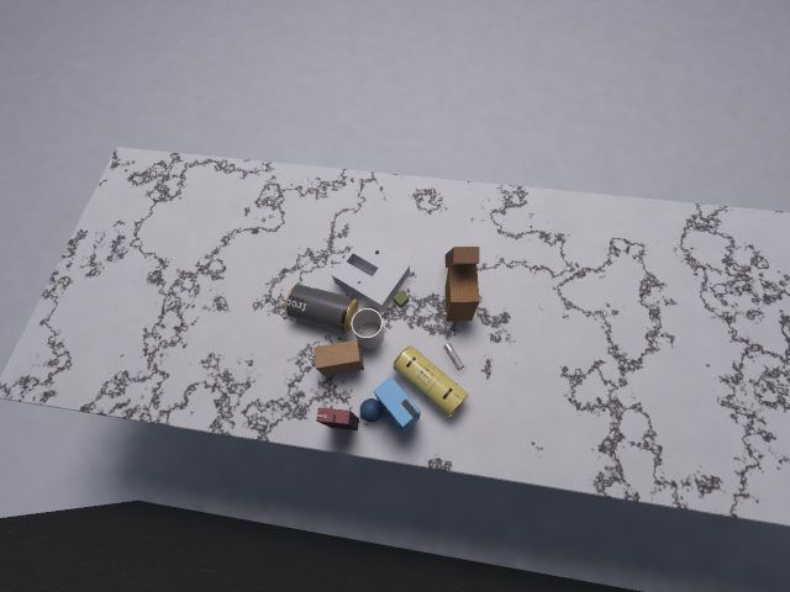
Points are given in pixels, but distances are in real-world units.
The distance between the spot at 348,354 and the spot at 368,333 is 3.7in.
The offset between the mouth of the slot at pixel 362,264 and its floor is 1.4in.
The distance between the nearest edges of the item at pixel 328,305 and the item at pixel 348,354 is 1.2in.
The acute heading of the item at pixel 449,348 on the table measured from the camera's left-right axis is 61 deg.
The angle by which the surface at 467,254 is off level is 24 deg.
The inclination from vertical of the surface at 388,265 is 90 deg.
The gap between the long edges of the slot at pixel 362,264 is 0.9in.
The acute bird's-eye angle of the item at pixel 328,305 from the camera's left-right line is 16 deg.
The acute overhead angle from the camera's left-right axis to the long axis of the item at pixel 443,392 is 42 deg.
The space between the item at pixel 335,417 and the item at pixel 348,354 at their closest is 2.8in.
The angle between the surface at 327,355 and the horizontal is 0 deg.
